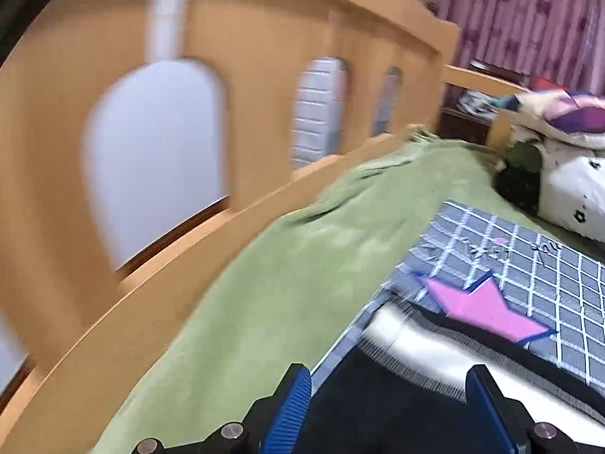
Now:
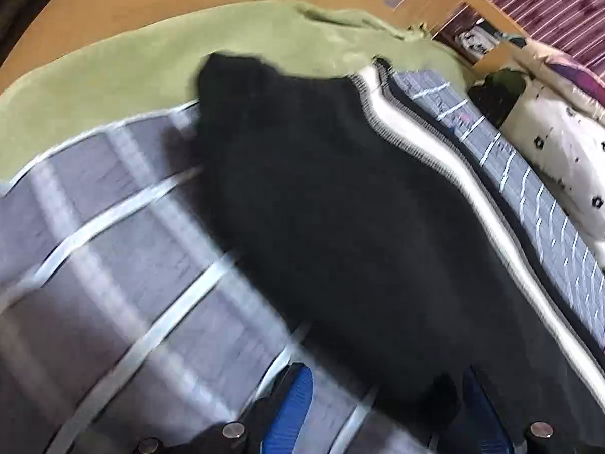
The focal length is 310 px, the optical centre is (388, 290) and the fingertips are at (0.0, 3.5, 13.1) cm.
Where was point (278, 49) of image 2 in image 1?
[288, 312]
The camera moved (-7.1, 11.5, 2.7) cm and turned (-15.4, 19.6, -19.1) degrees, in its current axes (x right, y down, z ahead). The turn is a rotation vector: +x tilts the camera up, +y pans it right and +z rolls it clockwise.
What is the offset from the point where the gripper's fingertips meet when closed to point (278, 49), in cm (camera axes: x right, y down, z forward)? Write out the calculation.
Match in image 1: (288, 312)
Lens distortion: too large to triangulate
Depth by eye ≈ 19.0 cm
Right of the camera ≈ -9.3 cm
Down from the camera ≈ -20.4 cm
From the fingertips = (right, down, depth) - fingertips = (-9.3, -20.4, 19.0) - (0.0, 3.5, 13.1) = (-9.3, -23.9, 5.9) cm
Would closing now pinch that exact spot? no
